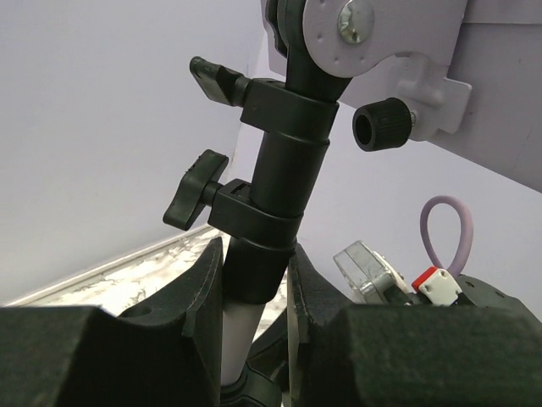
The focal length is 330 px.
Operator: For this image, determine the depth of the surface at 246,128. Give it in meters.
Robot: Close to 0.85 meters.
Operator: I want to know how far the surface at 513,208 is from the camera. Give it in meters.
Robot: Close to 0.57 meters.
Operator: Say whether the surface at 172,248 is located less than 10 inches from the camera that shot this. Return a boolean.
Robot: False
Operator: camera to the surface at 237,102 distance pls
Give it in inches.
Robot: It's about 4 inches away.
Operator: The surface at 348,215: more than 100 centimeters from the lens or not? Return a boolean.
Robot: False
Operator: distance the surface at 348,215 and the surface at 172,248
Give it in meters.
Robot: Straight line: 0.41 meters.
